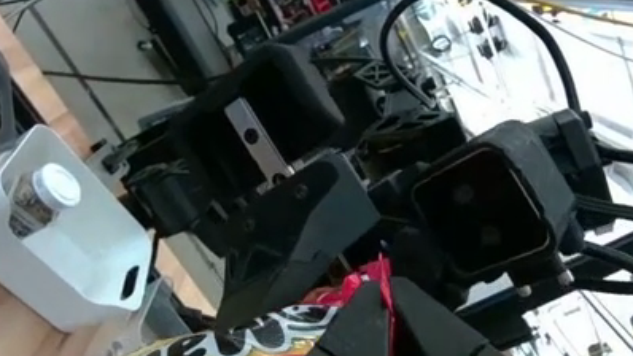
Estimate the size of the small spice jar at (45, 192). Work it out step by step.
Real span: about 6.3 cm
Endpoints: (10, 216), (72, 175)
Span in the image = sqrt((72 - 10)^2 + (216 - 175)^2) = 74 px
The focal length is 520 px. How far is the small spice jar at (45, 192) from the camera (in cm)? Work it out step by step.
Depth = focal length * real span / span in the image = 520 * 6.3 / 74 = 44.3 cm
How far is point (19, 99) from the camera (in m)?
0.629
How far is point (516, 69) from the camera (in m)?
4.613
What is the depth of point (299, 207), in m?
0.178
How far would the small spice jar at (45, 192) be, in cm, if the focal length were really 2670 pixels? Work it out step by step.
Depth = focal length * real span / span in the image = 2670 * 6.3 / 74 = 227.3 cm
